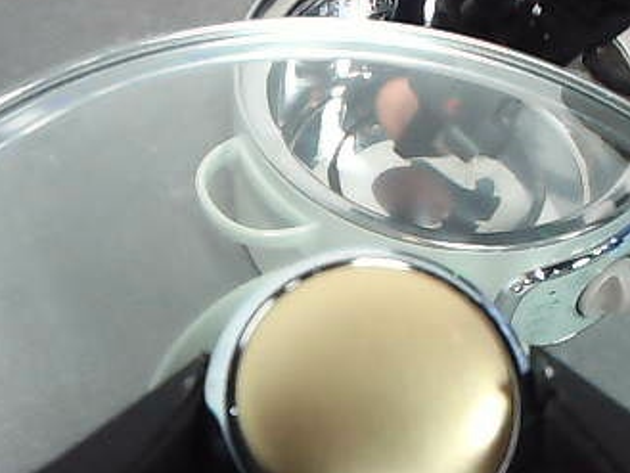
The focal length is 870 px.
[request] Find the lid. Give the pixel, then the depth in meters. If something is missing from the image, reply 'N/A'.
[reply] (x=33, y=261), 0.52 m
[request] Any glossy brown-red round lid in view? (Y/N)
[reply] N.
[request] So how far away from us is pixel (x=106, y=288) in this picture?
[reply] Close to 0.50 m.
[request] Can you tell me which is farther away, pixel (x=368, y=64) or pixel (x=583, y=324)?
[reply] Pixel (x=583, y=324) is more distant.
